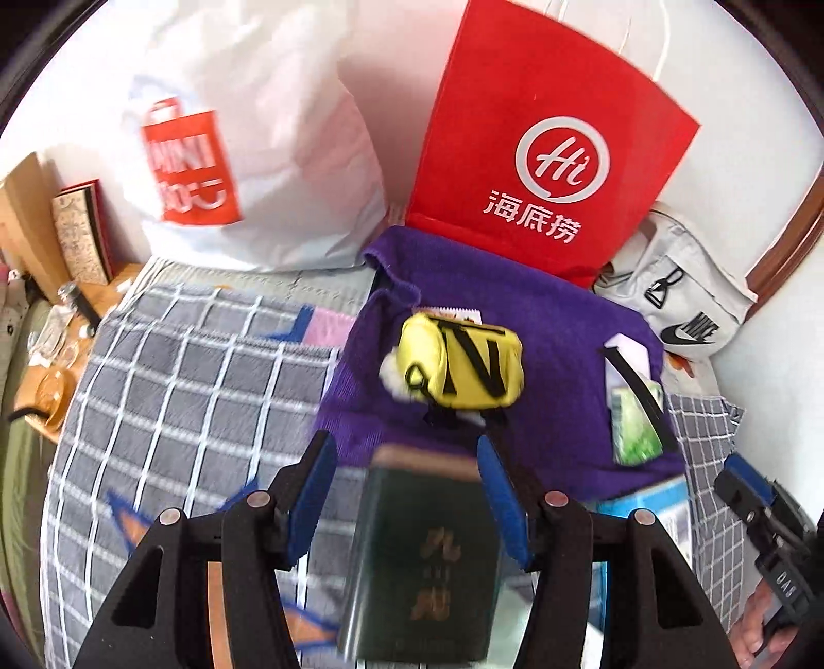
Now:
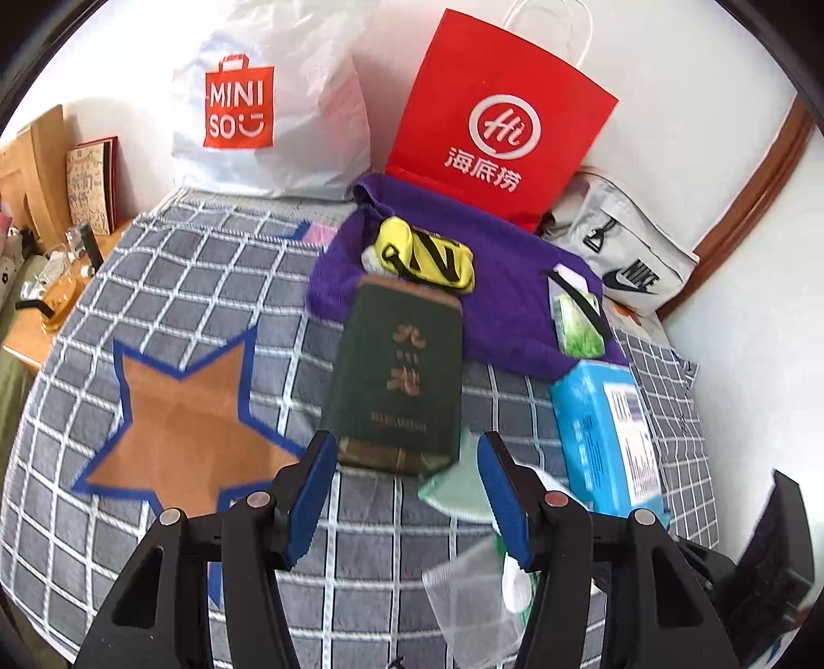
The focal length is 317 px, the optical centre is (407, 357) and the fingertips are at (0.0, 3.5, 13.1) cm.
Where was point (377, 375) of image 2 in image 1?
[401, 597]
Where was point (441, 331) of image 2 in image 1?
[481, 525]
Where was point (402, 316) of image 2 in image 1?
[433, 515]
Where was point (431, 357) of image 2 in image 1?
[465, 567]
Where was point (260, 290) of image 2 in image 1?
[255, 427]
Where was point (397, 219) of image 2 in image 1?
[424, 316]
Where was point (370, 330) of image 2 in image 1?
[393, 530]
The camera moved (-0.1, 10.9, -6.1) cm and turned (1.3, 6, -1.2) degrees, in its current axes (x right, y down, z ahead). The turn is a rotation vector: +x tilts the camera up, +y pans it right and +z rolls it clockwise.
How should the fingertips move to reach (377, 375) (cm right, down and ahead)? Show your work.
In image 1: (401, 597)
Lens distortion: too large to triangulate
Depth by eye ~ 17.4 cm
Right of the camera = (x - centre x) * depth / focal length = (377 - 407) * 17.4 / 317 = -1.6 cm
Down from the camera = (y - centre y) * depth / focal length = (375 - 357) * 17.4 / 317 = 1.0 cm
Offset = (right, down, depth) - fingertips = (-1.6, 1.0, 17.4) - (0.0, 3.5, 13.1) = (-1.6, -2.5, 4.3) cm
Is that point where the fingertips would close? no
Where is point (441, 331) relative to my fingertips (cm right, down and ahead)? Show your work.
In image 1: (481, 525)
Lens distortion: too large to triangulate
Depth by eye ~ 20.6 cm
Right of the camera = (x - centre x) * depth / focal length = (441 - 407) * 20.6 / 317 = 2.2 cm
Down from the camera = (y - centre y) * depth / focal length = (331 - 357) * 20.6 / 317 = -1.7 cm
Offset = (right, down, depth) - fingertips = (2.2, -1.7, 20.6) - (0.0, 3.5, 13.1) = (2.2, -5.2, 7.5) cm
Is that point where the fingertips would close? no
